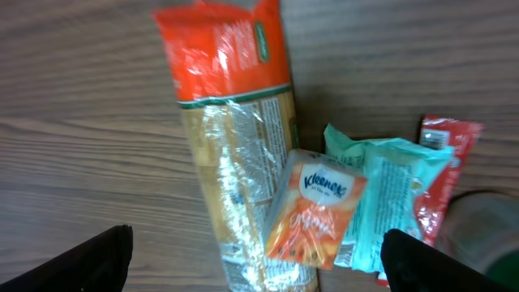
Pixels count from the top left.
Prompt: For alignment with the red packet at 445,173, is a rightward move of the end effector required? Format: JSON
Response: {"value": true}

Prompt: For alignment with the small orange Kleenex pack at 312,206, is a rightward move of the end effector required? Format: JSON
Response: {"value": true}

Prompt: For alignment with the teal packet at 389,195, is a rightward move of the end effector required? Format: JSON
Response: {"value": true}

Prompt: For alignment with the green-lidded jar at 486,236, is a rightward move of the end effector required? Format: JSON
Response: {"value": true}

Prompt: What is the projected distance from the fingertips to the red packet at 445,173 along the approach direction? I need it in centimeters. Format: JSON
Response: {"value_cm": 8.6}

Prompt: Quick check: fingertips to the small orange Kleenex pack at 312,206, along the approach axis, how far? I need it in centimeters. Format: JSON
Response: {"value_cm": 6.7}

